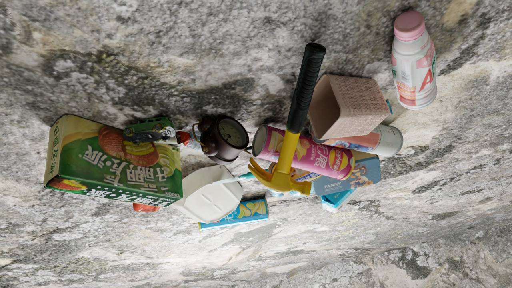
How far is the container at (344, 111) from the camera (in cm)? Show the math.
Opposite edges: (308, 110), (389, 110)
Real span parallel to the image plane ≈ 14.6 cm
Span in the image = 389 - 308 = 81 px
Focal length ≈ 370 px
Depth = focal length * real span / span in the image = 370 * 14.6 / 81 = 66.7 cm
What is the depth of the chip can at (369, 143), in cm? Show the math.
Opposite edges: (310, 126), (402, 145)
Real span parallel to the image plane ≈ 19.8 cm
Span in the image = sqrt((402 - 310)^2 + (145 - 126)^2) = 94 px
Depth = focal length * real span / span in the image = 370 * 19.8 / 94 = 77.9 cm
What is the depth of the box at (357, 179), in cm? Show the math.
Opposite edges: (312, 182), (379, 166)
Real span parallel to the image plane ≈ 17.4 cm
Span in the image = sqrt((379 - 312)^2 + (182 - 166)^2) = 69 px
Depth = focal length * real span / span in the image = 370 * 17.4 / 69 = 93.3 cm
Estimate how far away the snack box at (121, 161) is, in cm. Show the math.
Opposite edges: (47, 149), (181, 173)
Real span parallel to the image plane ≈ 24.9 cm
Span in the image = sqrt((181 - 47)^2 + (173 - 149)^2) = 136 px
Depth = focal length * real span / span in the image = 370 * 24.9 / 136 = 67.7 cm
